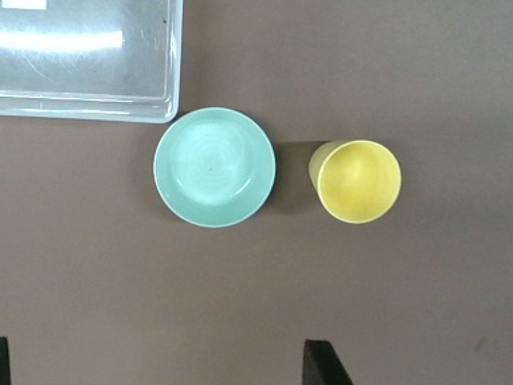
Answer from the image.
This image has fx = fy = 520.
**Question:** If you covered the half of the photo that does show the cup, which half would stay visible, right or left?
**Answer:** left

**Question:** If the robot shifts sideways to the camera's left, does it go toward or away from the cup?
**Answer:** away from

